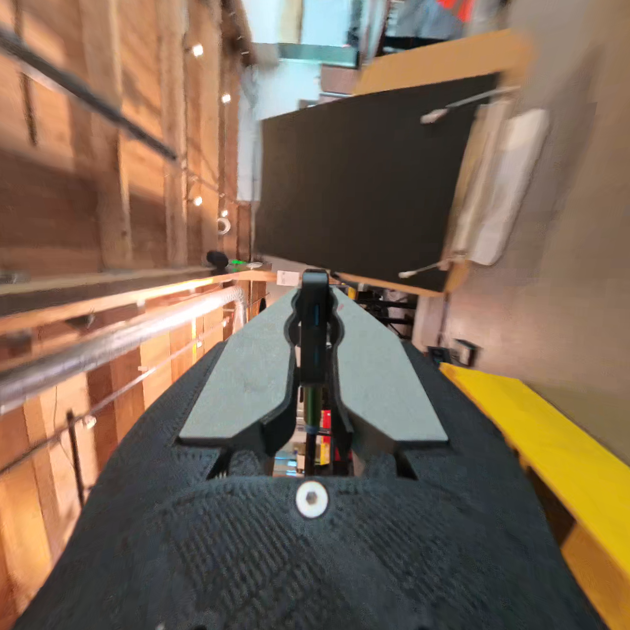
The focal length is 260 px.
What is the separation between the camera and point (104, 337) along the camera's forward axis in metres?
2.090

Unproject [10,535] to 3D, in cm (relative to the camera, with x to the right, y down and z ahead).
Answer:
(-243.1, 175.9, 210.7)

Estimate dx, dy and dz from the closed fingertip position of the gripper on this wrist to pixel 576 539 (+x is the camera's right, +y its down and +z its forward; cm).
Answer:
(27.2, 24.8, 12.2)

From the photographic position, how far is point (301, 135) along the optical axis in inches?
20.25

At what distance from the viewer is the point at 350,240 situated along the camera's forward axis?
0.495m

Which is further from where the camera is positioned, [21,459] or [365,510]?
[21,459]

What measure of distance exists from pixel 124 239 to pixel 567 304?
3552 millimetres

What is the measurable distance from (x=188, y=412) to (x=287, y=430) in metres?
0.027

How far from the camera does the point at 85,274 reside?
2702 mm

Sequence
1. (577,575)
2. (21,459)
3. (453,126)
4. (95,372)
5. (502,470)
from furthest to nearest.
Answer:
(95,372) → (21,459) → (453,126) → (577,575) → (502,470)

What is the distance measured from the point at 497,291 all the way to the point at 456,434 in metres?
0.460

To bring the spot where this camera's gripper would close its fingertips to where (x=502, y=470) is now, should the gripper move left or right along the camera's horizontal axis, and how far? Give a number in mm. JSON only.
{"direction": "right", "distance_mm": 42}

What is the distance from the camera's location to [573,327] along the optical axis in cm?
30.1

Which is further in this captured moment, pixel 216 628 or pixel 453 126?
pixel 453 126

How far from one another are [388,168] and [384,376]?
44.3 centimetres

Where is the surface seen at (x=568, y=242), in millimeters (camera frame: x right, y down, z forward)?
(304, -87, 317)

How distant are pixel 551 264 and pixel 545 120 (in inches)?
8.19

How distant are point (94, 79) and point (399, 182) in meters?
3.719

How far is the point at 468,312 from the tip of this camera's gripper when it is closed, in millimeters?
468

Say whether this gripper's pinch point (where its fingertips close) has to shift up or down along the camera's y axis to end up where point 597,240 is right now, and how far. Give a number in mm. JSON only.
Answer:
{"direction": "up", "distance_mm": 66}

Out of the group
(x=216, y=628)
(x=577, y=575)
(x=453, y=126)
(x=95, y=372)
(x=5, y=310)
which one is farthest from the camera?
(x=95, y=372)

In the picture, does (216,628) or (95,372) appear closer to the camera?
(216,628)

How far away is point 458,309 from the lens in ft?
1.810

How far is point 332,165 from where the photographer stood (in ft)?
1.594

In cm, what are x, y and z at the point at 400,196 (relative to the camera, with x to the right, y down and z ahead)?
(13.8, -19.2, 42.8)

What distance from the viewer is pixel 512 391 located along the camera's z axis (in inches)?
13.04

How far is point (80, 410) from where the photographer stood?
2762mm
